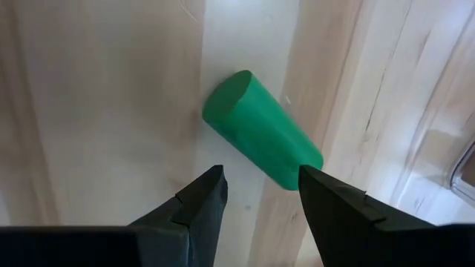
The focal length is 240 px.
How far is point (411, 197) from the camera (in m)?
0.203
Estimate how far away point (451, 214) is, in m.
0.235
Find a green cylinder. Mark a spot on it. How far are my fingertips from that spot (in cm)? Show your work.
Where the fingertips would meet: pixel (266, 176), depth ≈ 10.9 cm
Green cylinder: pixel (245, 114), depth ≈ 9.6 cm
Ahead = object depth − fingertip depth = 9.6 − 10.9 = -1.3 cm
Right of the fingertips ≈ -1.0 cm
Down from the fingertips ≈ -2.7 cm
Distance = √(ahead² + right² + down²) = √((-1.3)² + (-1.0)² + (-2.7)²) = 3.2 cm
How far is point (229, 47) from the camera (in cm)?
11.1
